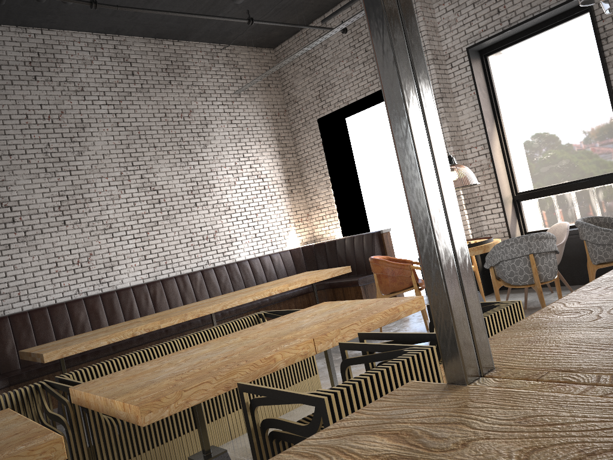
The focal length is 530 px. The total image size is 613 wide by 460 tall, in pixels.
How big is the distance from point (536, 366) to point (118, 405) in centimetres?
211

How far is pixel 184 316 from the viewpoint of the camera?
19.3 ft

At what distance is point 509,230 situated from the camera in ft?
23.4

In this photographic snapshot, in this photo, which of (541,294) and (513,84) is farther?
(513,84)

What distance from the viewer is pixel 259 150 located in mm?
9708

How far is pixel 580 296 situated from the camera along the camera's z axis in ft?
4.05

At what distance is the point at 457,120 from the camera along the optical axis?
7490mm

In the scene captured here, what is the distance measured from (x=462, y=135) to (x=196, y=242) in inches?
174

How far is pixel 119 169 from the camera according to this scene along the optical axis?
7957 mm

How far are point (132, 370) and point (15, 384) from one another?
3.55m

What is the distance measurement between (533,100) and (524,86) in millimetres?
232

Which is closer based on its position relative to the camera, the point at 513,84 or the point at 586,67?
the point at 586,67

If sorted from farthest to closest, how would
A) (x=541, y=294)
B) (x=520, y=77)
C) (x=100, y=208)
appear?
(x=100, y=208) → (x=520, y=77) → (x=541, y=294)

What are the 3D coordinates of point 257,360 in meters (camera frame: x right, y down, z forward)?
(-0.25, 0.71, 2.64)

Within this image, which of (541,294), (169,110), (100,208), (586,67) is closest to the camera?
(541,294)

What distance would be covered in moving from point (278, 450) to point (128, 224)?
6.08m

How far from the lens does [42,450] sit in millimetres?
1987

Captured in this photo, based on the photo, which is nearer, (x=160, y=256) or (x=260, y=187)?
(x=160, y=256)

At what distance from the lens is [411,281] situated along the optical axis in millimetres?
5969

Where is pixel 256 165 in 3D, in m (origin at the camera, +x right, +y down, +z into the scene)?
(-0.91, -0.98, 9.61)

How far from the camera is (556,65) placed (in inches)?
265

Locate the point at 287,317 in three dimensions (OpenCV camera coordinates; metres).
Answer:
(-0.14, 0.72, 3.88)

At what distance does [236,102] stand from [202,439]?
7441mm
